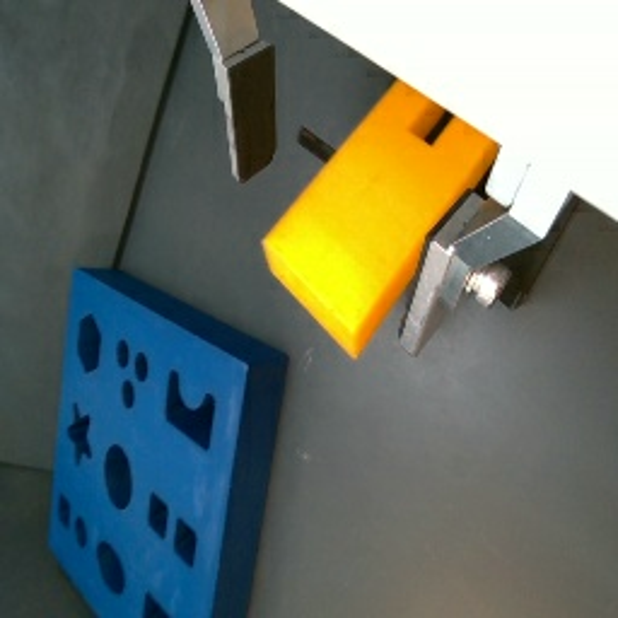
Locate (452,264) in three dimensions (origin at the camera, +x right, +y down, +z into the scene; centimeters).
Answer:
(4.3, -1.0, 10.7)

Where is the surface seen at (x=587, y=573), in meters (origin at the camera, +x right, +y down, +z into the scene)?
(0.148, 0.102, 0.195)

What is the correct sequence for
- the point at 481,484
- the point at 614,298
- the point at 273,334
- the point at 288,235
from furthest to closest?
the point at 273,334 > the point at 481,484 > the point at 614,298 > the point at 288,235

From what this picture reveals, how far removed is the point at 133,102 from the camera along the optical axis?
1.155 feet

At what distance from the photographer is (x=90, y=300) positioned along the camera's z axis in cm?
34.9

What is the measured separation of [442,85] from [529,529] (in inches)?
8.21

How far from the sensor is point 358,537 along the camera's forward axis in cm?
26.3

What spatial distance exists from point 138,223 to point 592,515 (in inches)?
15.82

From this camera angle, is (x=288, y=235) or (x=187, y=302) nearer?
(x=288, y=235)

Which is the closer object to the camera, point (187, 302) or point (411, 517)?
point (411, 517)

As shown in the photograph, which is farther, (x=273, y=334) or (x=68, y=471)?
(x=68, y=471)

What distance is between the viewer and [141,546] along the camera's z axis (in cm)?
31.4

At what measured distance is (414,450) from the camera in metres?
0.24

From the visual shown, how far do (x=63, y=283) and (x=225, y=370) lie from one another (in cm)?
24.8

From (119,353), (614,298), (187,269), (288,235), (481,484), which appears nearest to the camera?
(288,235)

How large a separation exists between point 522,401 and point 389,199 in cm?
12.3

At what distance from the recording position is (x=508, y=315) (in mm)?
213

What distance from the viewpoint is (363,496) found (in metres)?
0.26

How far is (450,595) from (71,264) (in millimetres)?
406

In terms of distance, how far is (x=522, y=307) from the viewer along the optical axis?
0.685ft

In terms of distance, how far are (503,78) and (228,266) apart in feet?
0.91

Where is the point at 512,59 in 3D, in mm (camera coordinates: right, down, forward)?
(35, -32, 63)

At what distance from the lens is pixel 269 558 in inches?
12.01
